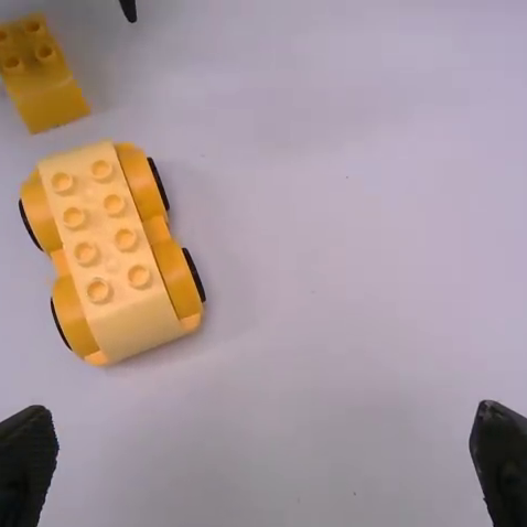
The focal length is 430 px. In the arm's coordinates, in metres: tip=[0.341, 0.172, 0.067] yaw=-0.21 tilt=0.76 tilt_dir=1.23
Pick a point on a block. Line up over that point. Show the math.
Block: at (43, 90)
Spot straight below the gripper: (234, 415)
Offset right in the image ≈ -0.096 m
Offset up in the image ≈ 0.149 m
Image right, in the arm's axes = (cos(yaw), sin(yaw)) = (cos(-0.21), sin(-0.21)) = (0.978, -0.208)
Image up, in the arm's axes = (-sin(yaw), cos(yaw)) = (0.208, 0.978)
Move = offset right × image right + offset up × image up = -0.096 × (0.978, -0.208) + 0.149 × (0.208, 0.978) = (-0.063, 0.166) m
New position = tip + move = (0.341, 0.172) + (-0.063, 0.166) = (0.278, 0.338) m
Distance to move = √((-0.063)² + 0.166²) = 0.178 m
Already lined up (within 0.02 m)? 0.178 ≥ 0.02, so no
